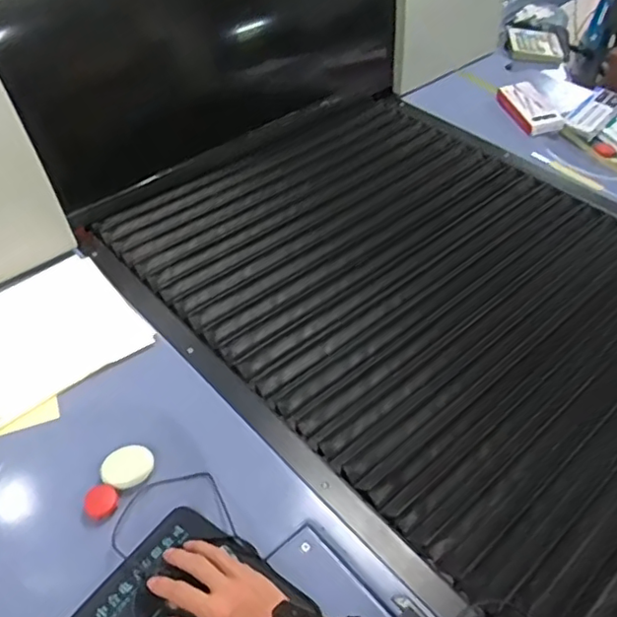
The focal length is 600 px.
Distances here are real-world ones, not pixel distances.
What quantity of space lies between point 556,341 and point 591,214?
313 millimetres

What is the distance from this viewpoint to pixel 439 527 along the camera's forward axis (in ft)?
2.21

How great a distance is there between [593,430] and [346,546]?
36.0 centimetres

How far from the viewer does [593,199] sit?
110.6 centimetres

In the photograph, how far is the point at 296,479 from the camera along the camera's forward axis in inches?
27.89

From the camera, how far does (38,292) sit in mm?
925

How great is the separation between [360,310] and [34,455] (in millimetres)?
517

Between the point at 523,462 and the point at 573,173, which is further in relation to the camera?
the point at 573,173

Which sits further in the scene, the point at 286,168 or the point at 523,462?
the point at 286,168

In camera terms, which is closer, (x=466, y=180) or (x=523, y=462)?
(x=523, y=462)

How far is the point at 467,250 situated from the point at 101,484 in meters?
0.70

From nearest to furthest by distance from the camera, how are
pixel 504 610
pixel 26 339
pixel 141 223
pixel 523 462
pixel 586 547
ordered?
pixel 504 610 < pixel 586 547 < pixel 523 462 < pixel 26 339 < pixel 141 223

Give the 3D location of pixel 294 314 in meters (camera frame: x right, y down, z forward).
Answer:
(-0.022, 0.010, 0.927)

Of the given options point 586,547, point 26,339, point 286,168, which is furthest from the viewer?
point 286,168

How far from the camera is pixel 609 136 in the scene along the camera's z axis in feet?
4.21

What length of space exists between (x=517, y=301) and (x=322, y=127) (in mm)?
505

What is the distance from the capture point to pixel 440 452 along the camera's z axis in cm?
75.3

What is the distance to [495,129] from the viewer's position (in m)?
1.26

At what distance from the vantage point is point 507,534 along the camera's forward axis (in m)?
0.68

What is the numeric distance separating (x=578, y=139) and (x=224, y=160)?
28.78 inches

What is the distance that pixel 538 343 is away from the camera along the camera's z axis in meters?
0.91

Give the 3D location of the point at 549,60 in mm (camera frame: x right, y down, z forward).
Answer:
(731, -752, 1841)

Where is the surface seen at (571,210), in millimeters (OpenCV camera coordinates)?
(476, -177, 1096)
